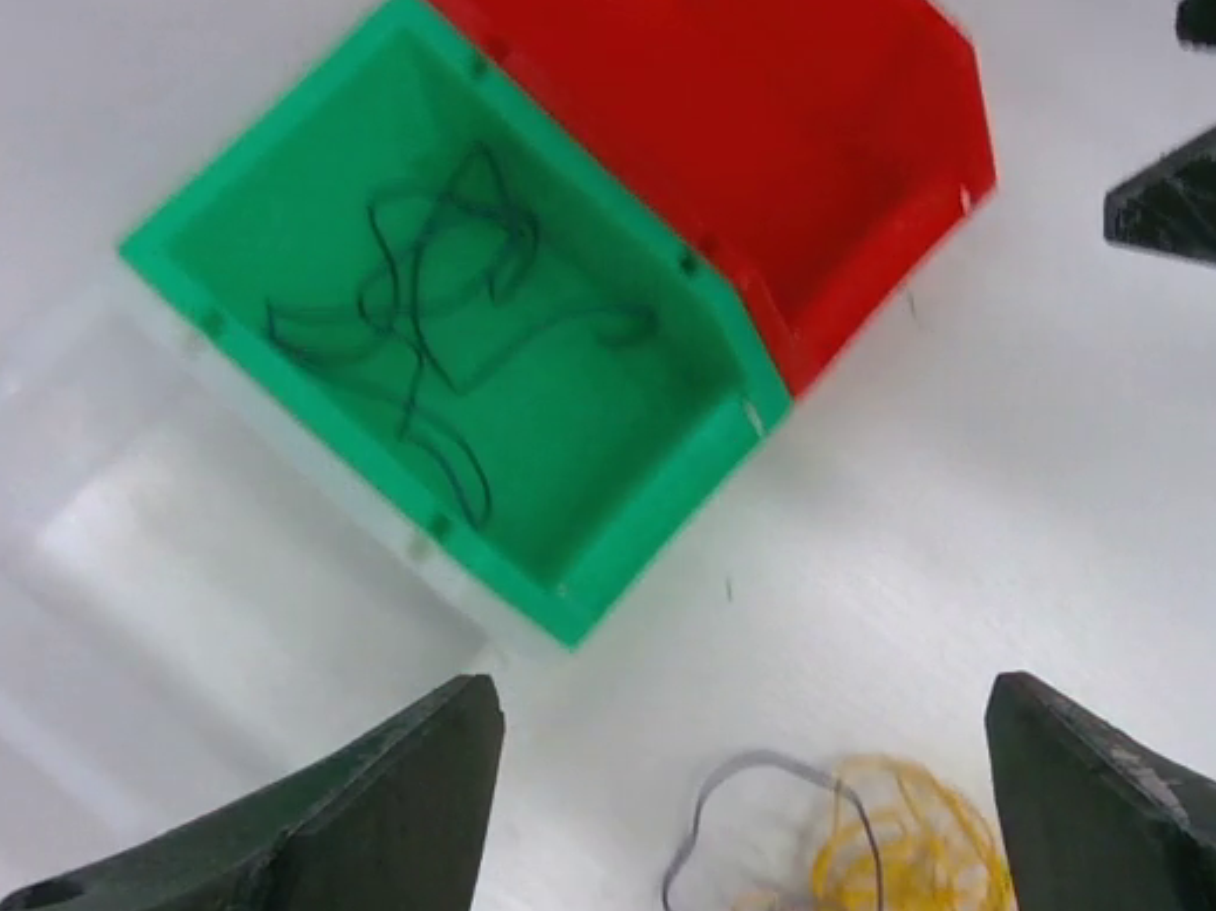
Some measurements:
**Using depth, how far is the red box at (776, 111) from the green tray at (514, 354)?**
About 14cm apart.

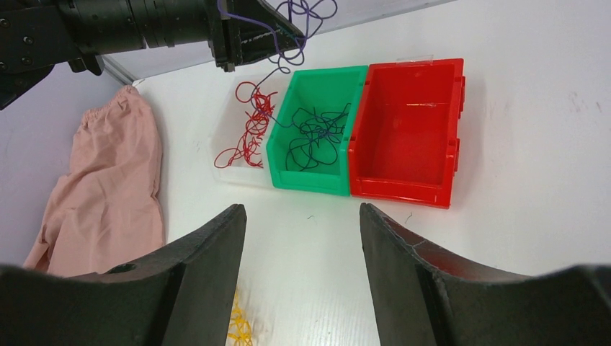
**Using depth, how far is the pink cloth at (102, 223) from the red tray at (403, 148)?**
About 58cm apart.

